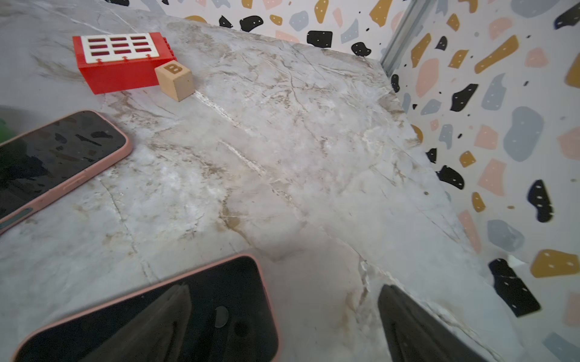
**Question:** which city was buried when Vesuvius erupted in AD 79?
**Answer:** Pompeii was buried, along with nearby Herculaneum.

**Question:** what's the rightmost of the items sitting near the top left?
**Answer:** It's a small light-wood cube with a letter B on it.

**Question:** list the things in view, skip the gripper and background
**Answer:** red box with white grid top, lettered wooden cube, two dark flat pink-edged objects, something green at left edge

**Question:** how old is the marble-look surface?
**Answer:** can't tell from a photo

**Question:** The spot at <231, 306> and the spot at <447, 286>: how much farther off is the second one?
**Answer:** 5.3 centimetres

